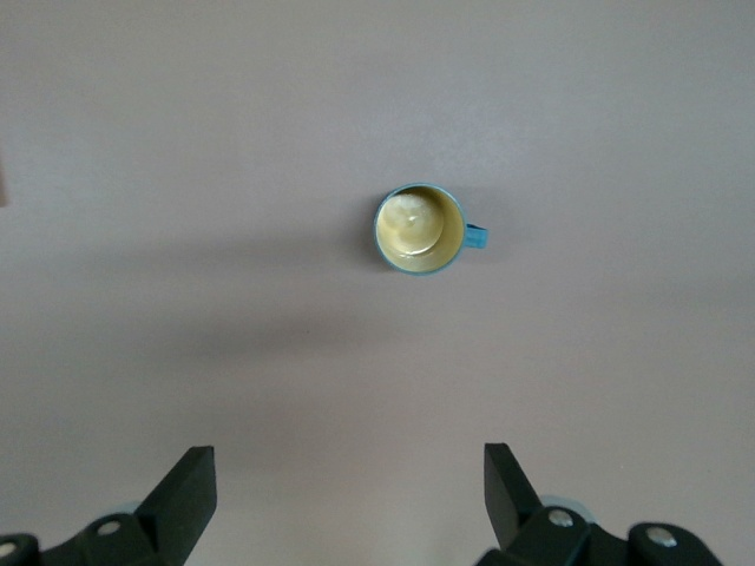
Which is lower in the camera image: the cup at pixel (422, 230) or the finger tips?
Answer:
In the camera image, the finger tips appear lower than the cup at pixel (422, 230).
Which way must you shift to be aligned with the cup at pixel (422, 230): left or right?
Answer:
My answer: right.
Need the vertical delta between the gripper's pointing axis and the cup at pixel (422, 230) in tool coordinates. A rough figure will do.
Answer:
Approximately 3 in up.
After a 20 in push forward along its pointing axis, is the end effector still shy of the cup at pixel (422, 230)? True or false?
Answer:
false
